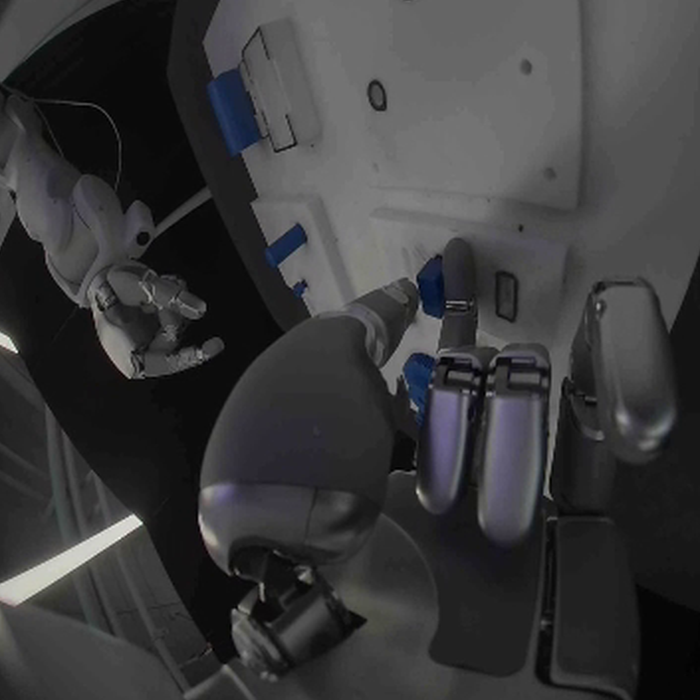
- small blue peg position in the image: (433, 286)
